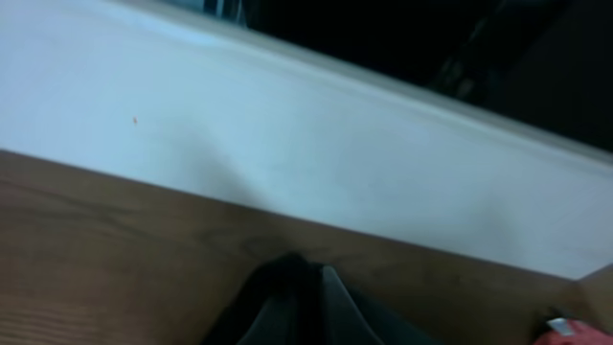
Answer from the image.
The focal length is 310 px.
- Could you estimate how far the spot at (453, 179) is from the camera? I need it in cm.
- Depth: 65.3 cm.
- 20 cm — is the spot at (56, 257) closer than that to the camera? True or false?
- False.
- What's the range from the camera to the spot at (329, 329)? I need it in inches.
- The spot at (329, 329) sits about 2.4 in away.
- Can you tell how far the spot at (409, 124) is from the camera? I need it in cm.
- Its depth is about 55.7 cm.
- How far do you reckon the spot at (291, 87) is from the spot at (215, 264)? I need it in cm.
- Close to 36.8 cm.
